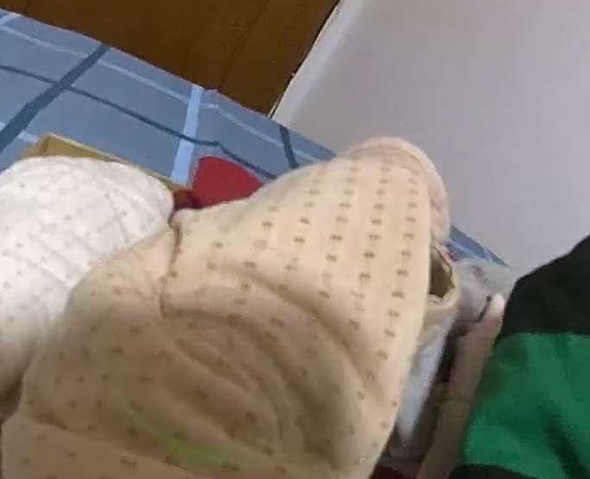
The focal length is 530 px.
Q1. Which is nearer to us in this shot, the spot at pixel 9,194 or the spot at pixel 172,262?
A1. the spot at pixel 172,262

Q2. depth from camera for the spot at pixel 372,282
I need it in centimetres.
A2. 7.4 centimeters

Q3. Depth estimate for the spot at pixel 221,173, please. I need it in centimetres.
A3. 20.4 centimeters

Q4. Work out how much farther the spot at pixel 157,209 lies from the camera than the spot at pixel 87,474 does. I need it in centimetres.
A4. 9.8 centimeters

